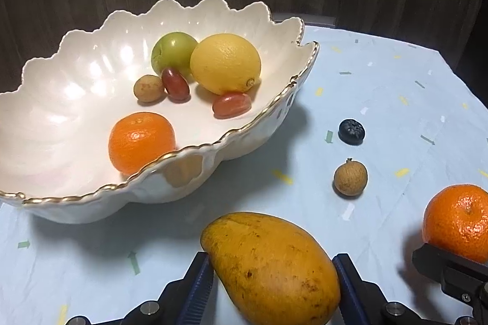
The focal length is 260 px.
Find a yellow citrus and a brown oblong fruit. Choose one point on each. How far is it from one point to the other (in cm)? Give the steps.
Yellow citrus: at (224, 62), depth ≈ 17.8 cm
Brown oblong fruit: at (280, 279), depth ≈ 9.0 cm
Gap in the image plane ≈ 13.5 cm
Depth gap = 17.8 − 9.0 = 8.8 cm
Distance = √(gap in the image plane² + depth gap²) = √(13.5² + 8.8²) = 16.1 cm
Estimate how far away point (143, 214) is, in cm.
15.2
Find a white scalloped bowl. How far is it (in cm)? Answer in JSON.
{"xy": [96, 91], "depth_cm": 21.9}
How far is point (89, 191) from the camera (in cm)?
14.5
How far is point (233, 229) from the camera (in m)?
0.113
